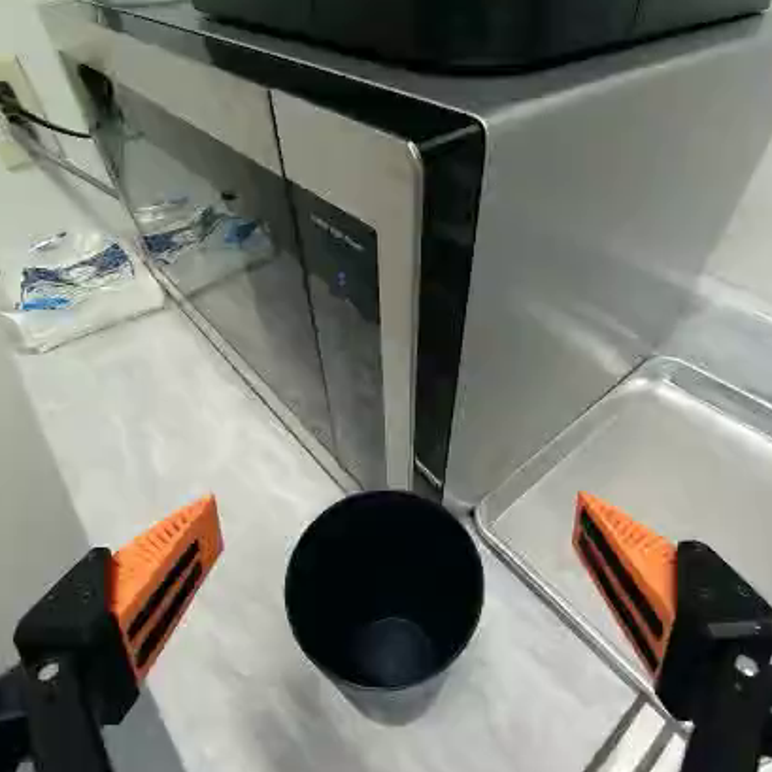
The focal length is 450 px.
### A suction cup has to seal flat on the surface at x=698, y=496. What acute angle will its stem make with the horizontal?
approx. 85 degrees

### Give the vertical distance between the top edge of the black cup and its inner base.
approx. 164 mm

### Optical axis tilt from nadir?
approx. 42 degrees

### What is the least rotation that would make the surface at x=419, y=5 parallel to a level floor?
approx. 82 degrees

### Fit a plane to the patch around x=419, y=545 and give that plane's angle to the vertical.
approx. 5 degrees

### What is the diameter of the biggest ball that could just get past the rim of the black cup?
approx. 79 mm

